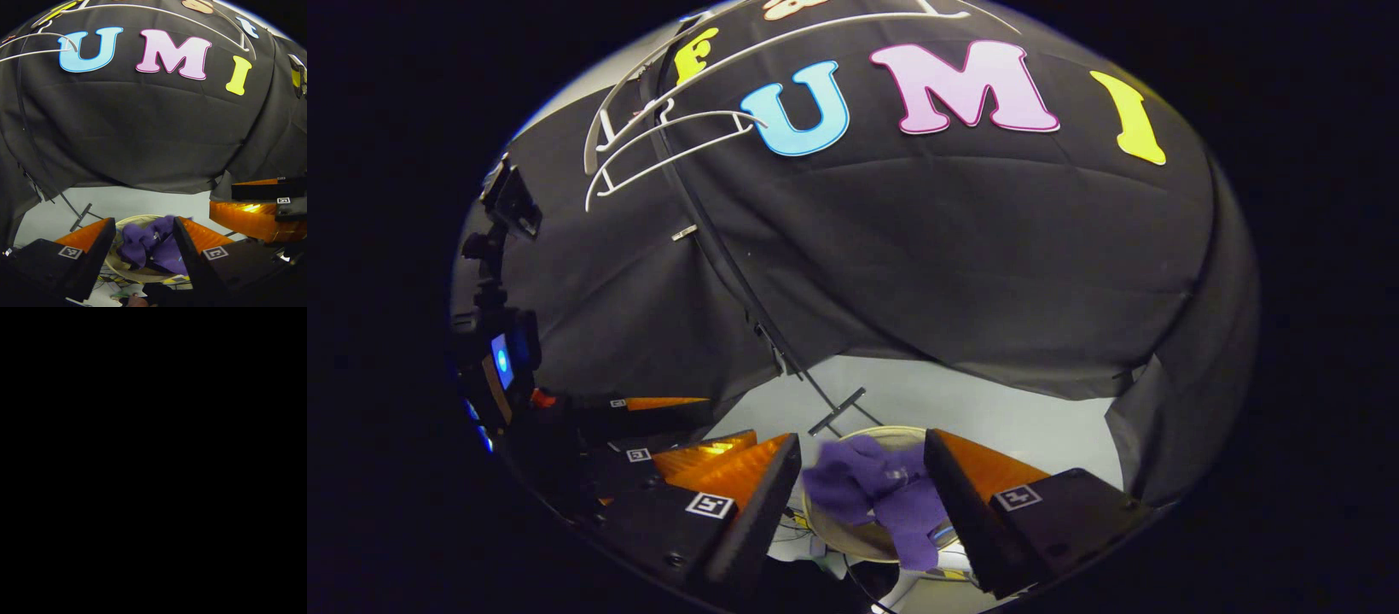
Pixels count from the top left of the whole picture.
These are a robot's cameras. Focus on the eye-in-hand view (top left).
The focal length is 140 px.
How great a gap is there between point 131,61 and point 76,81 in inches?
10.76

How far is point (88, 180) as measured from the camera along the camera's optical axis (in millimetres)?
994

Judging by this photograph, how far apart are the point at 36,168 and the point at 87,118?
65.6cm

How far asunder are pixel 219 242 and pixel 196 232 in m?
0.028

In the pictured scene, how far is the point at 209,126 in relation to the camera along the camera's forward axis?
0.720 m

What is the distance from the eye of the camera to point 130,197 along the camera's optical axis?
957 millimetres

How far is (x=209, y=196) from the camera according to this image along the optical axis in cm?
95.6

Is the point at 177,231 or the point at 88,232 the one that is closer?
the point at 88,232

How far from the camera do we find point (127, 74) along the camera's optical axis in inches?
20.02

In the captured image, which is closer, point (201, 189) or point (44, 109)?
point (44, 109)

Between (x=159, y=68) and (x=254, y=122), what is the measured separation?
70.8 centimetres

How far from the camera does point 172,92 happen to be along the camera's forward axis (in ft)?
1.910

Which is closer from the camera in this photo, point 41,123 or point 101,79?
point 101,79

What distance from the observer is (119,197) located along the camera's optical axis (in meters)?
0.964

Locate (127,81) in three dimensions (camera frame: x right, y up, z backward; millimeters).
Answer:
(-108, 367, -529)

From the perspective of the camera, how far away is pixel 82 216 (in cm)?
85.1

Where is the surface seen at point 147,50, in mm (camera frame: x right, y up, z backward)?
(-17, 503, -439)
